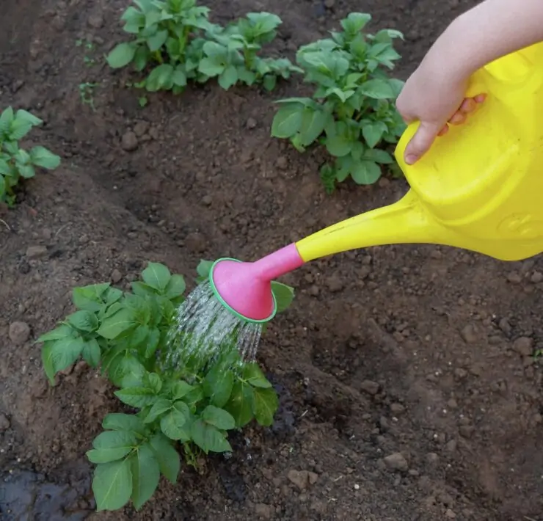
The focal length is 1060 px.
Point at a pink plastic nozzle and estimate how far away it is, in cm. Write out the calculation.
Pixel: (252, 282)
Opposite edges: (220, 300), (300, 257)
Apparent size = √((300 - 220)² + (300 - 257)²) = 91 px
True size ≈ 10.5 cm
Distance from the camera = focal length · true size / apparent size = 1060 · 10.5 / 91 = 122.3 cm
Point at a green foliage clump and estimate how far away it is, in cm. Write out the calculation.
Pixel: (156, 384)
Opposite edges: (108, 283), (189, 464)
Apparent size = √((189 - 108)² + (464 - 283)²) = 198 px
True size ≈ 24.1 cm
Distance from the camera = focal length · true size / apparent size = 1060 · 24.1 / 198 = 129.0 cm
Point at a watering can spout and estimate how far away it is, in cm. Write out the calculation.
Pixel: (375, 230)
Opposite edges: (297, 247), (436, 221)
Apparent size = √((436 - 297)² + (247 - 221)²) = 141 px
True size ≈ 15.9 cm
Distance from the camera = focal length · true size / apparent size = 1060 · 15.9 / 141 = 119.5 cm
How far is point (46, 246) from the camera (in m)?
1.611
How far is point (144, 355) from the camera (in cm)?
133.1
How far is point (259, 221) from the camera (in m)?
1.747
